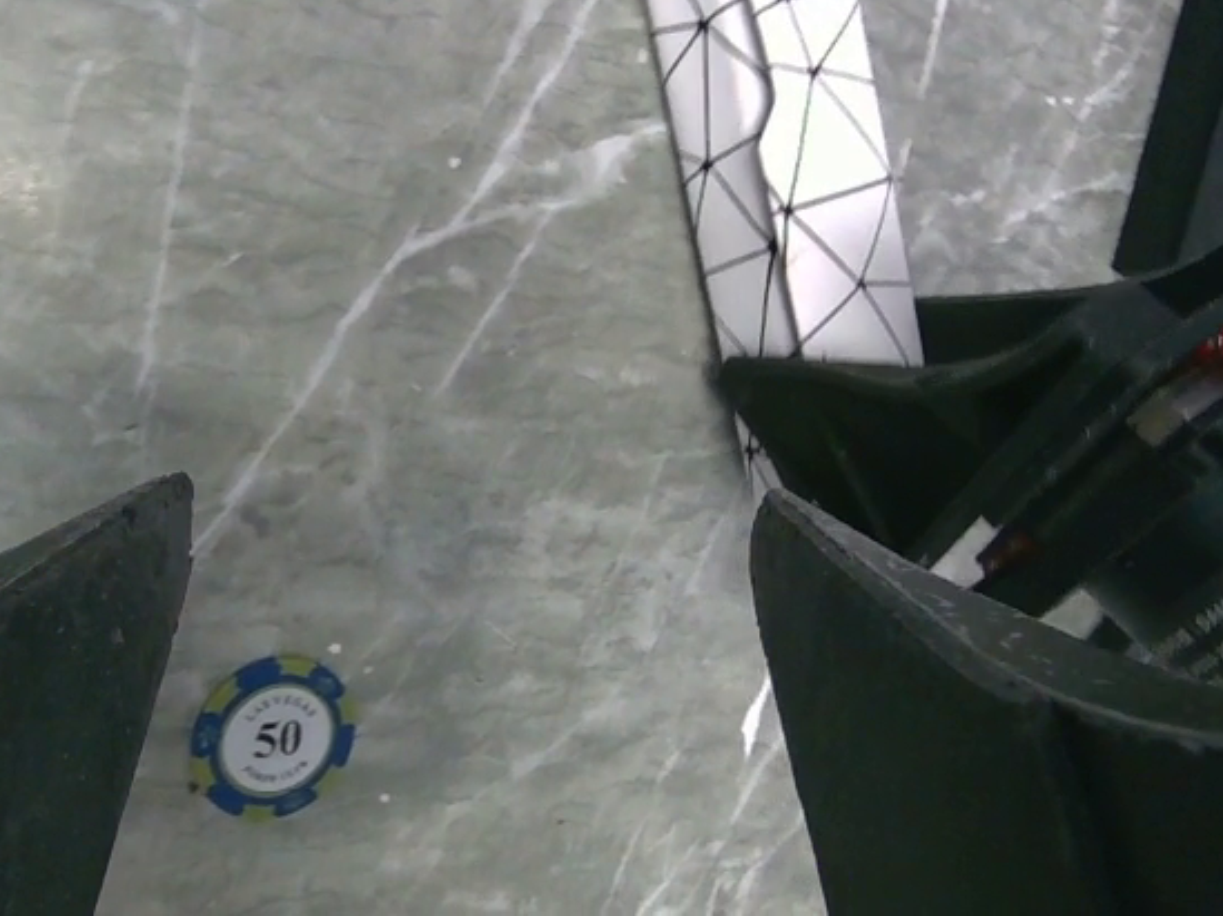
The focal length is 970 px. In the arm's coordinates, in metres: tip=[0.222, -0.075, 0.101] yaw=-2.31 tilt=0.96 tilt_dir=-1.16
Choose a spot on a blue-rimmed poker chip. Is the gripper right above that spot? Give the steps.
Blue-rimmed poker chip: pixel (270, 736)
Where the gripper would land: (286, 442)
Gap right in the picture ~ -0.003 m
Gap up in the picture ~ -0.071 m
Picture right, in the arm's axes = (cos(yaw), sin(yaw)) = (cos(-2.31), sin(-2.31)) = (-0.674, -0.739)
Picture up, in the arm's axes = (-sin(yaw), cos(yaw)) = (0.739, -0.674)
Move = gap right * picture right + gap up * picture up = -0.003 * (-0.674, -0.739) + (-0.071) * (0.739, -0.674) = (-0.050, 0.050) m
New position = tip + move = (0.222, -0.075) + (-0.050, 0.050) = (0.172, -0.025) m
Distance to move = sqrt((-0.050)**2 + 0.050**2) = 0.071 m
Lined up (within 0.02 m)? 0.071 >= 0.02, so no
